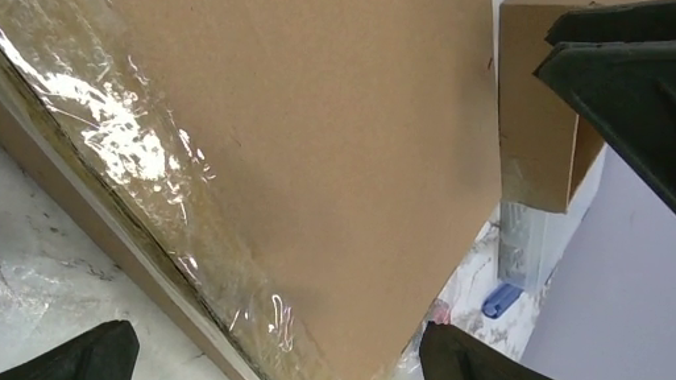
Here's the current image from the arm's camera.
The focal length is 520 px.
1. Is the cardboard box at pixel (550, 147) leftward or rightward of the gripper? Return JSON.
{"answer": "right"}
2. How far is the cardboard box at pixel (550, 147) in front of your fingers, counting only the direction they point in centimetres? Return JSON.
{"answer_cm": 26.3}
